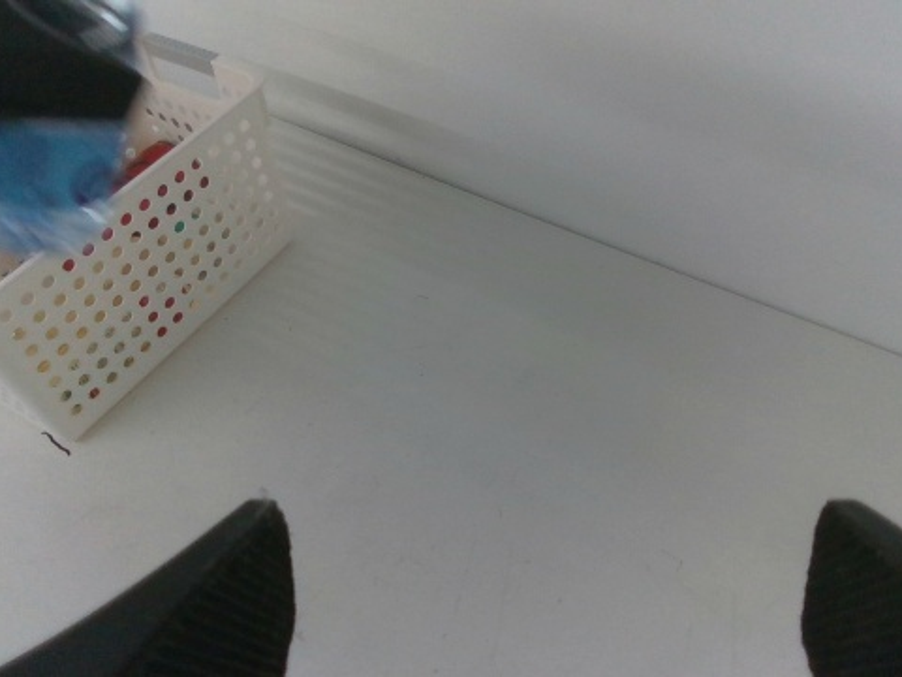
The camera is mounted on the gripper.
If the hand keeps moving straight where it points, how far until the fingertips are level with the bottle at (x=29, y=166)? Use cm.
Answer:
22.1 cm
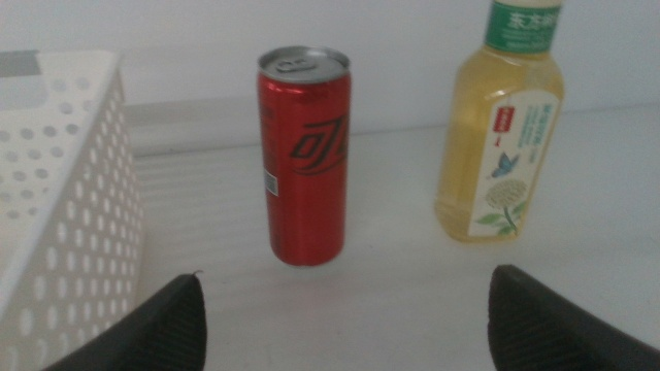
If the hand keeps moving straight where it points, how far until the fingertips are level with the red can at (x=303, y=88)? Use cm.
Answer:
15.1 cm
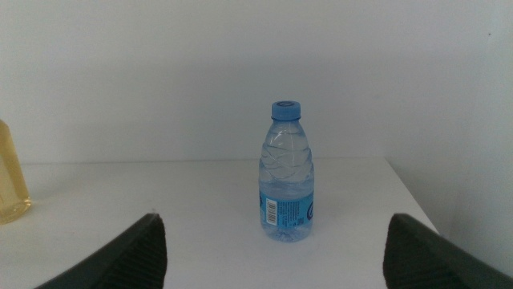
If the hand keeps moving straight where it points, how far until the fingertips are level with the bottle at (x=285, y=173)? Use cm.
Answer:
26.1 cm
